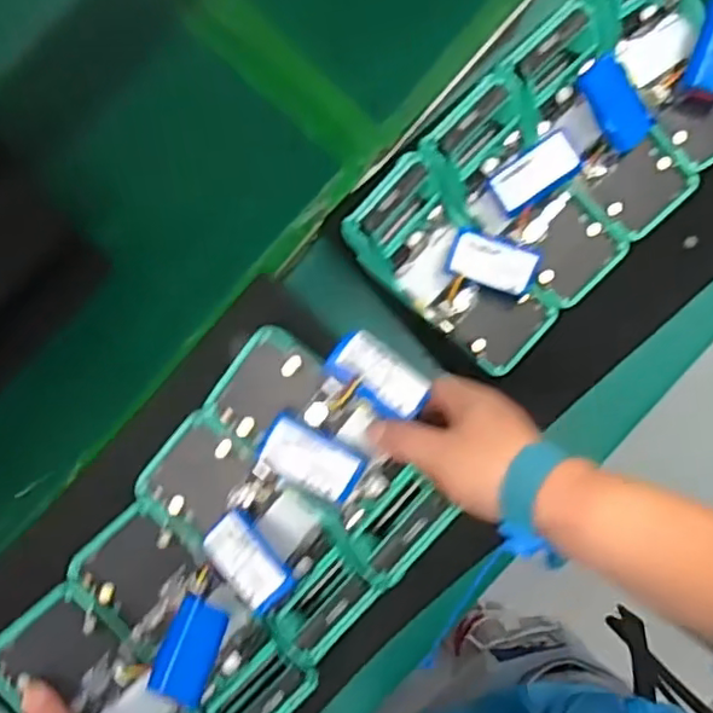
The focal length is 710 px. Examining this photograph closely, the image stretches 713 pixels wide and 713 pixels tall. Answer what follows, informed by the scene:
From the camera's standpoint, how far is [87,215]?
1.849 feet

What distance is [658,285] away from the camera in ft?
2.04

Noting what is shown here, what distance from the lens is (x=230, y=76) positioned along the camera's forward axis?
634 millimetres

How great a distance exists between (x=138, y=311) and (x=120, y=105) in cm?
17.6

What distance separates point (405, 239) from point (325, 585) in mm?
270

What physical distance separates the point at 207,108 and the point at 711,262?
436 millimetres

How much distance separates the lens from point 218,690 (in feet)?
1.46

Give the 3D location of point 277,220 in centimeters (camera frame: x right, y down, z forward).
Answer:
(-6.8, -10.6, 60.5)

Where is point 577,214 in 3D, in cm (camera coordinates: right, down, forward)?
(17.4, -10.8, 60.8)

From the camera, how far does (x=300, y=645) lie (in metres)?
0.44

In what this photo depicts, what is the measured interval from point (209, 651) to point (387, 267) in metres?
0.31

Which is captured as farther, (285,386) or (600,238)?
(600,238)

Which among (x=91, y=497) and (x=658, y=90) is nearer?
(x=91, y=497)

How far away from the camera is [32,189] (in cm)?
55.4

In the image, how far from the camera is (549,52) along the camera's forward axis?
0.58 meters

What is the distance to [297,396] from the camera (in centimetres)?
47.4

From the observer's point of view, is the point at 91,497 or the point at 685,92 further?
the point at 685,92

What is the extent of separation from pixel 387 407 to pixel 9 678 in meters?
0.30

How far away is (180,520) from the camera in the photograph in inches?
18.87

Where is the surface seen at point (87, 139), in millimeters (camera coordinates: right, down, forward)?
(-221, -171, 598)

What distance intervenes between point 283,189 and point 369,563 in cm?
32.6
